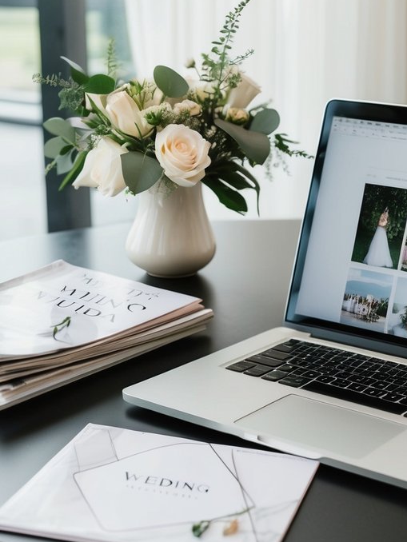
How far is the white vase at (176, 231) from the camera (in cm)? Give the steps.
Edge pixels: (161, 183), (161, 278)
Physical span: about 13.0 cm
Span in pixels = 278 - 183 = 95 px
Focal length: about 900 px
Depth = focal length * physical span / span in pixels = 900 * 13.0 / 95 = 123.2 cm
